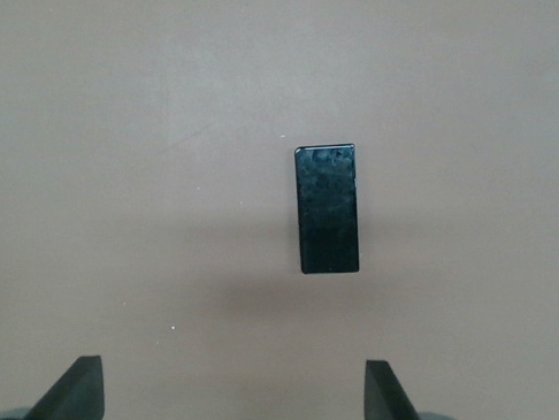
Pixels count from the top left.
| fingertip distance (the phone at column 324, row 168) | 0.391 m. |
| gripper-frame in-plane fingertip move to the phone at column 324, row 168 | 0.083 m to the right, then 0.063 m up. |
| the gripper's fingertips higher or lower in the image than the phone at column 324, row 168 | Lower. |
